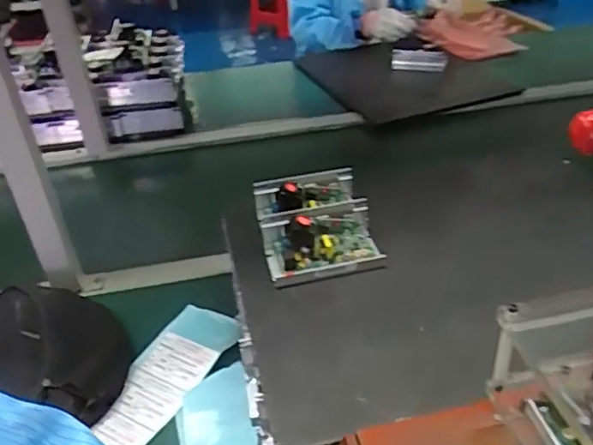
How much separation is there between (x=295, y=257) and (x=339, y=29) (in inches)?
51.32

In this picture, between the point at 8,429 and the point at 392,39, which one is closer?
the point at 8,429

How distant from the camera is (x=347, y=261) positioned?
0.677 metres

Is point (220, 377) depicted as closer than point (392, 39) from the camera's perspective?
Yes

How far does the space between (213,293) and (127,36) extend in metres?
0.848

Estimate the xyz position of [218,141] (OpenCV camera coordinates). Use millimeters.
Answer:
(-167, -174, 1276)

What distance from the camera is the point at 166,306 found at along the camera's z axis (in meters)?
0.857

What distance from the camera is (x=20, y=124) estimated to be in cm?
77.5

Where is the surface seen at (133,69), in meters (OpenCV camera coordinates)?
(-0.353, -0.332, 1.284)

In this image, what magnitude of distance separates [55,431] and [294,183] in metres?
0.473

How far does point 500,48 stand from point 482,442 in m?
1.528

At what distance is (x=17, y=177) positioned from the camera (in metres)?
0.785

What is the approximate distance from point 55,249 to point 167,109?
0.548 m

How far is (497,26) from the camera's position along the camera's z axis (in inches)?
103.51

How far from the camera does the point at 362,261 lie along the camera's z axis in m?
0.682

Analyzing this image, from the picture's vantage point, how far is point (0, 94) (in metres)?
0.719

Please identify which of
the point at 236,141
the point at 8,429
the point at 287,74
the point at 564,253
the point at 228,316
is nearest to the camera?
the point at 8,429

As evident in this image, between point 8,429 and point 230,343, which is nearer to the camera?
point 8,429

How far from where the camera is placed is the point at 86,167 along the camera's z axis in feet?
4.212

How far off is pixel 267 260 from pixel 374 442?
0.294 m

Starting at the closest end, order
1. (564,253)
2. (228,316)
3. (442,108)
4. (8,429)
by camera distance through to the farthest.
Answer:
(8,429), (564,253), (228,316), (442,108)

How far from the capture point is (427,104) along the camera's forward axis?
60.27 inches

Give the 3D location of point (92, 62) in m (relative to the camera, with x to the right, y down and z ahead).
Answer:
(-0.437, -0.344, 1.279)
